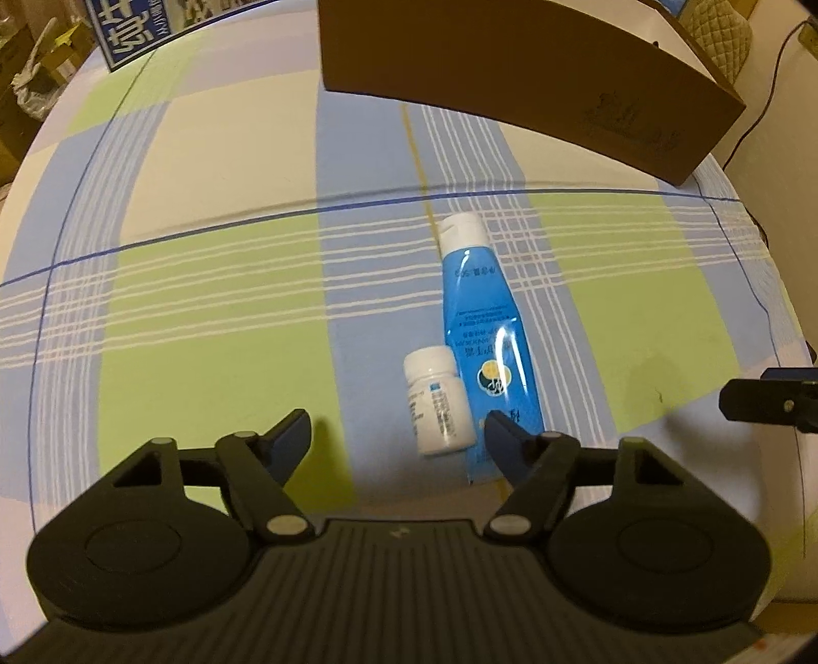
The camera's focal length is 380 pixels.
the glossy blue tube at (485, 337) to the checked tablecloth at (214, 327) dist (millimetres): 147
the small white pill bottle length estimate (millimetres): 49
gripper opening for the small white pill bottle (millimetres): 26
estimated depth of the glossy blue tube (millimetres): 192
